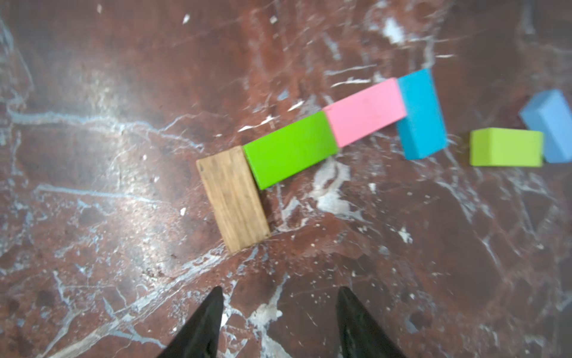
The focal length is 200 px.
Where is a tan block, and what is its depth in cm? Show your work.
Pixel: (233, 198)
Endpoints: (217, 153), (251, 245)
Size in pixels = √((251 − 217)² + (245 − 153)²) = 98 px
Actual size ≈ 5.9 cm
Distance from the camera = focal length × actual size / size in pixels = 200 × 5.9 / 98 = 12.0 cm
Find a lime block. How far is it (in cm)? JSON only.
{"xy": [506, 147], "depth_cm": 17.3}
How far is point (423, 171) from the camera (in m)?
0.17
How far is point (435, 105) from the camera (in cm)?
15.6
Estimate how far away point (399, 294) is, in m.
0.17
